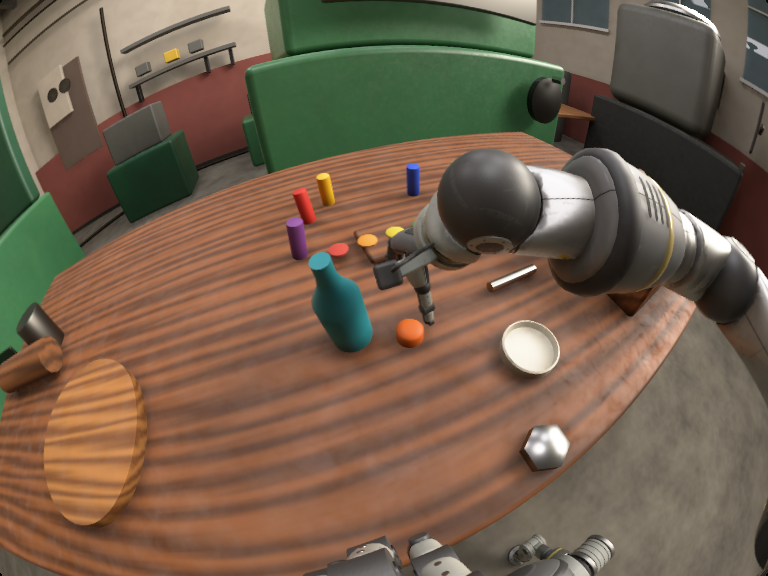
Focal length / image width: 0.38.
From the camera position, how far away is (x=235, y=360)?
436 millimetres

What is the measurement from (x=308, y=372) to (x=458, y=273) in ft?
1.09

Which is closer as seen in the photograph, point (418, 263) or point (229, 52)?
point (418, 263)

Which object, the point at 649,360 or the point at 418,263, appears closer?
the point at 418,263

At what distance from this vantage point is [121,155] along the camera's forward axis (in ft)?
7.57

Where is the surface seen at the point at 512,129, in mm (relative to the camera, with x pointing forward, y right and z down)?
(1751, 944, -1165)

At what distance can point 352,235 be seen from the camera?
658 mm

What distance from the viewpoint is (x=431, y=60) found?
124.1 centimetres

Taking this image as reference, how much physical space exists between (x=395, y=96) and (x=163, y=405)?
64.70 inches

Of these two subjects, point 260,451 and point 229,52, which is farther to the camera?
point 229,52

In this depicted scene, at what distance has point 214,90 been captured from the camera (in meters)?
3.26

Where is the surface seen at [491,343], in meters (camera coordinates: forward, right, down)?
(0.434, 0.172, 0.089)

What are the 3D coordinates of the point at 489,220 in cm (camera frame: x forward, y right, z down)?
(15.8, 6.2, -3.9)

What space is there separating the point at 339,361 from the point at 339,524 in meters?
0.24

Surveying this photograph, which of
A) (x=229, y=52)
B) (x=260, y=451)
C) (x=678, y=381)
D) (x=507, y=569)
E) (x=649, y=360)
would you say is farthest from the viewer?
(x=229, y=52)

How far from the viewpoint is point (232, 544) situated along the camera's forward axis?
0.23 metres

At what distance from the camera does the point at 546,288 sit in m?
0.51

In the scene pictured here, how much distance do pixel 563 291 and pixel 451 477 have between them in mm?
409

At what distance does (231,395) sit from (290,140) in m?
1.32

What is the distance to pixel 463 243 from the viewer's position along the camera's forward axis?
18.6 centimetres

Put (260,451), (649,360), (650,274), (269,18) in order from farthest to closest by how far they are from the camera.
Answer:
(269,18) → (649,360) → (260,451) → (650,274)

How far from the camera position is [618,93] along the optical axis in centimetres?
211.6

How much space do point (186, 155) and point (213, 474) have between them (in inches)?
167.68
